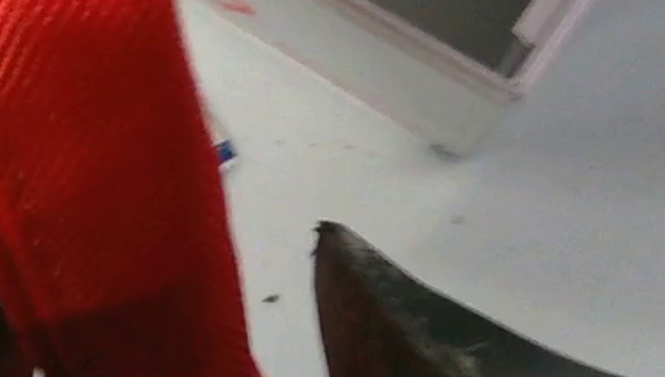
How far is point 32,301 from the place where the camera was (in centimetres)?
8.2

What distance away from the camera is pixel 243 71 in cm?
36.3

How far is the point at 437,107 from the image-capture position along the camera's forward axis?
0.290 m

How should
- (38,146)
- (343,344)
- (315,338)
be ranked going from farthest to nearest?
(315,338) → (343,344) → (38,146)

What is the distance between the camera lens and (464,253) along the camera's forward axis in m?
0.353

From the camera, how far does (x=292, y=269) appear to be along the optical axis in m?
0.351

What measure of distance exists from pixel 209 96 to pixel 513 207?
0.479 feet

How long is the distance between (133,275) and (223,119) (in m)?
0.283

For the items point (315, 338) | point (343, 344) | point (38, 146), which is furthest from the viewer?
point (315, 338)

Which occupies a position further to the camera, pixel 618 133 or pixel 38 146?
pixel 618 133

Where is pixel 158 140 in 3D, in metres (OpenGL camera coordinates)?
(-0.018, 0.005, -0.075)

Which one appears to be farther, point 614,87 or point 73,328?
point 614,87

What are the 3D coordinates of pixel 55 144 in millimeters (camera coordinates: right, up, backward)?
(-28, 4, -72)

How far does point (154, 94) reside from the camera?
72 millimetres

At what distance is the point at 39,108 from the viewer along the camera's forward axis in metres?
0.070

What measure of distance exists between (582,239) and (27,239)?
0.309 metres

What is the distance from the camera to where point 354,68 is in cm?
30.3

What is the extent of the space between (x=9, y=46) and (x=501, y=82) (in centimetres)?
19.2

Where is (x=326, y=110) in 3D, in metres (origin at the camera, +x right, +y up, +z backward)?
(-0.004, 0.036, -0.361)

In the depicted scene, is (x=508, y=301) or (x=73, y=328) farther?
(x=508, y=301)

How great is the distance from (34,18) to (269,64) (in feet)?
0.985

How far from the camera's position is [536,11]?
0.254 metres
